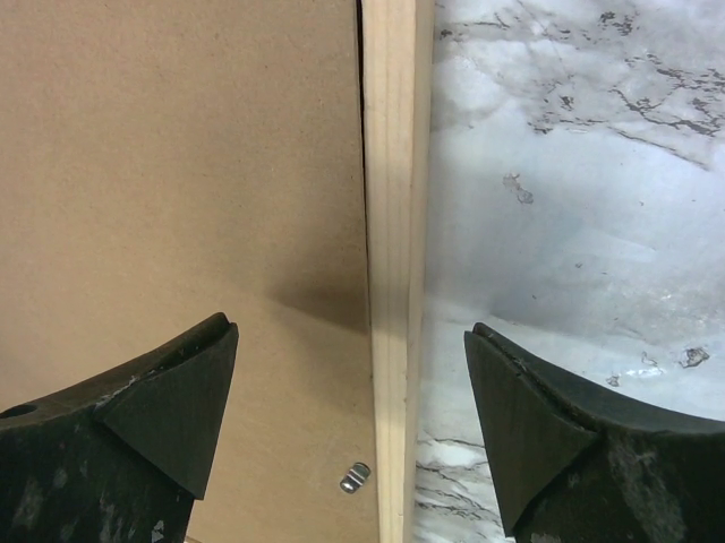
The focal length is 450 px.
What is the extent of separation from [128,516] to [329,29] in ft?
0.432

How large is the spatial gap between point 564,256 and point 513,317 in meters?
0.028

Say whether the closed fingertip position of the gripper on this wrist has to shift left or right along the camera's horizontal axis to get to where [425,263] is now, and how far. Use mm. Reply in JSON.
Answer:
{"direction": "right", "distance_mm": 27}

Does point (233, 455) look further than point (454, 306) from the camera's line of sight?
Yes

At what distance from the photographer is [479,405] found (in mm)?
133

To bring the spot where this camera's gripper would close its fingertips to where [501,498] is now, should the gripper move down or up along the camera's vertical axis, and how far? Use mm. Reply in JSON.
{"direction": "down", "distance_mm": 38}

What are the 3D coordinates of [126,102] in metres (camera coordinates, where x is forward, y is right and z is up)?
(0.168, -0.092, 0.066)

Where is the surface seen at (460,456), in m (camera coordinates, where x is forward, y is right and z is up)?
(0.194, 0.041, -0.080)

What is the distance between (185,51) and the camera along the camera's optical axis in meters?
0.150

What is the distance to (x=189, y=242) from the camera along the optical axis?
0.604 ft

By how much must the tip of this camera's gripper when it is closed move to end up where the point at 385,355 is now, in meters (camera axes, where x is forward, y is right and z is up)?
(0.014, 0.013, -0.010)

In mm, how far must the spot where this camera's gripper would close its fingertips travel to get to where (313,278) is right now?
29

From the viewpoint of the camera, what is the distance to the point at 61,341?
25.8 centimetres

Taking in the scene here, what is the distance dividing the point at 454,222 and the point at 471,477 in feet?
0.390

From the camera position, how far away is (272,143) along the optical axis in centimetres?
15.0

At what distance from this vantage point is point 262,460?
227 millimetres

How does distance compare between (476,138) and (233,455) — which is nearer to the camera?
(476,138)

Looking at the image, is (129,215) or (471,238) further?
(129,215)

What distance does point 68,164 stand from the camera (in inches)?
7.64

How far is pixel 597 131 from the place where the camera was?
124 mm

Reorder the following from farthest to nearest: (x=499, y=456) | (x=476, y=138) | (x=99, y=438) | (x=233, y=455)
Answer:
1. (x=233, y=455)
2. (x=476, y=138)
3. (x=499, y=456)
4. (x=99, y=438)

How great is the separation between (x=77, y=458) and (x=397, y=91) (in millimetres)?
112

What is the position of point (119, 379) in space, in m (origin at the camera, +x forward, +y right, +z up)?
(0.093, -0.052, -0.022)

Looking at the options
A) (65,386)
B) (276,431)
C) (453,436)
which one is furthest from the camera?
(65,386)

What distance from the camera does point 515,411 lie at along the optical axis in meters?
0.103

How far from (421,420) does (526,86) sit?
13.6 cm

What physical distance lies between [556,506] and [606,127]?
9.9 centimetres
